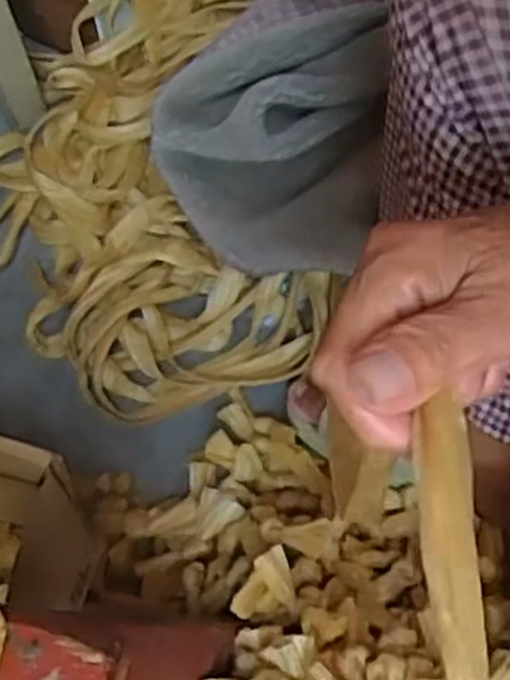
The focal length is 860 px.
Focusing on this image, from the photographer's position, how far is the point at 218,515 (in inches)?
25.04

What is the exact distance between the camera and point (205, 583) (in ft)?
1.934

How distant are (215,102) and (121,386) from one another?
0.248 m

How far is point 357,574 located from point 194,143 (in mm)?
337

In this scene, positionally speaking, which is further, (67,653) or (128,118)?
(128,118)

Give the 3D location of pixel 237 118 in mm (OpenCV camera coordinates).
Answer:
(-13, -169, 645)

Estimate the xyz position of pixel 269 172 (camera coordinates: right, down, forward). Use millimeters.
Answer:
(11, -138, 696)

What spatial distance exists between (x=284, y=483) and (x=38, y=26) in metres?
0.567

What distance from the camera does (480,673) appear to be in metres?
0.211

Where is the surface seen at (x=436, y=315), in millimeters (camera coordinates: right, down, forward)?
(51, -8, 246)

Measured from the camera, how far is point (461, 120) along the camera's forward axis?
0.391m

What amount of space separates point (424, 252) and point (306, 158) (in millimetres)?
447

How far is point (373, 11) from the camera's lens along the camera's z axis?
0.648 metres

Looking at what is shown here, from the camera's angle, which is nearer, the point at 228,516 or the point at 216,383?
the point at 228,516

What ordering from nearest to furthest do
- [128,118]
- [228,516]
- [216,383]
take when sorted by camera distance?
1. [228,516]
2. [216,383]
3. [128,118]

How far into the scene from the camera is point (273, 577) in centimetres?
53.9

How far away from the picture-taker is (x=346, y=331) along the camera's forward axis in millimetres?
258

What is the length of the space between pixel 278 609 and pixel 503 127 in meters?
0.316

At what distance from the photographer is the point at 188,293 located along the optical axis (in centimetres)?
74.1

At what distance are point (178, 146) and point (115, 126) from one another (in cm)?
15.9

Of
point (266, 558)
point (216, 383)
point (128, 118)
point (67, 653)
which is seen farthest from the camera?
point (128, 118)

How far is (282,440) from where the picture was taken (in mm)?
675
